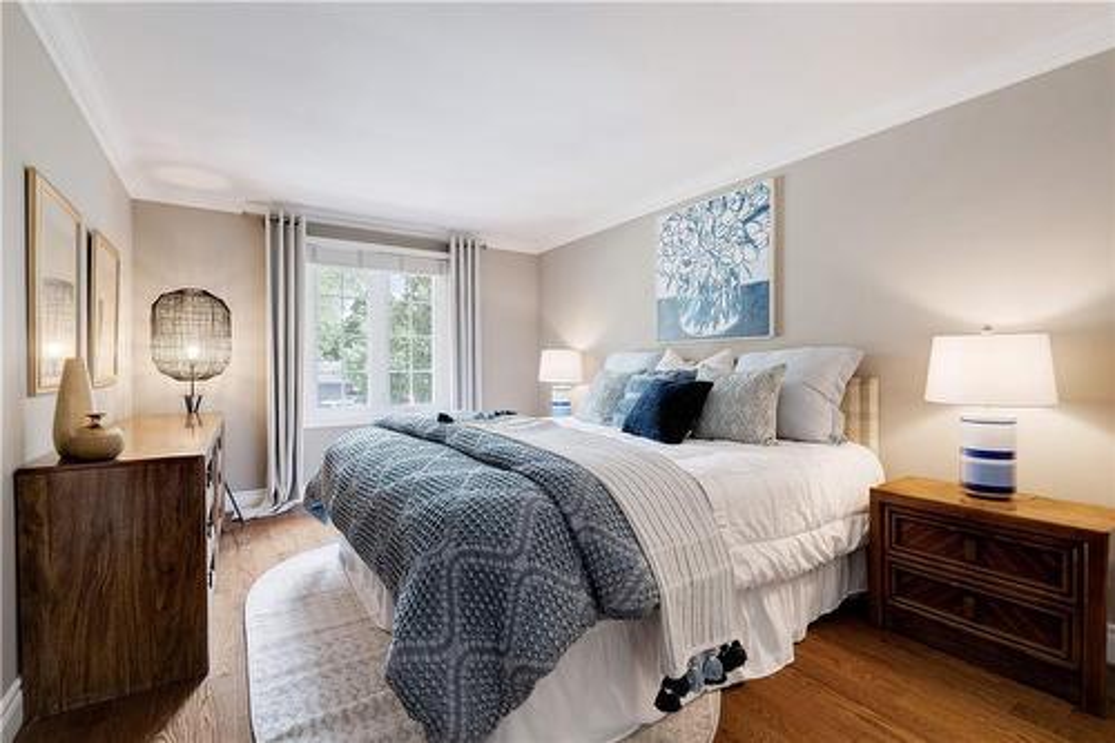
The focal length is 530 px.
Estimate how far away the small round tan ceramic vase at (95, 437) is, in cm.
177.2
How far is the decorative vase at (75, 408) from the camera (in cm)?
178.3
